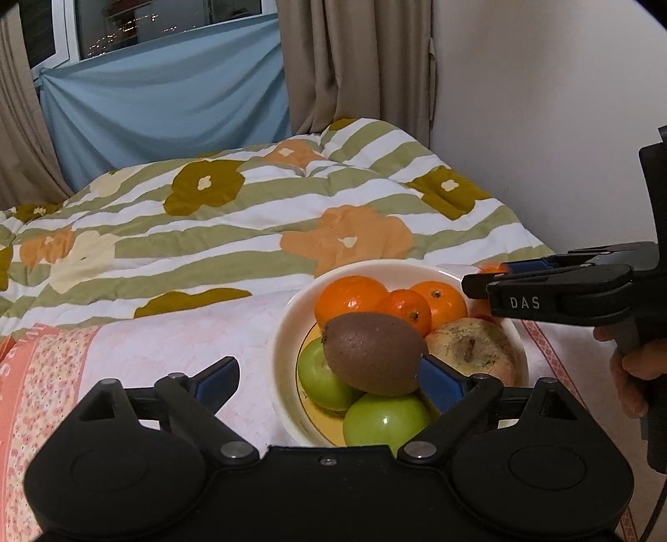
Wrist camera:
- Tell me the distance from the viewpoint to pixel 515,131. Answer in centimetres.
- 78.3 centimetres
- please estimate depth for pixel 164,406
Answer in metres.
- 0.084 metres
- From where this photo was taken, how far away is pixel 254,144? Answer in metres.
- 1.295 metres
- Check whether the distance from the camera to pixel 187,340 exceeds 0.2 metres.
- yes
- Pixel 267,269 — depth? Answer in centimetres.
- 59.6 centimetres
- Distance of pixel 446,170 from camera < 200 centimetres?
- yes
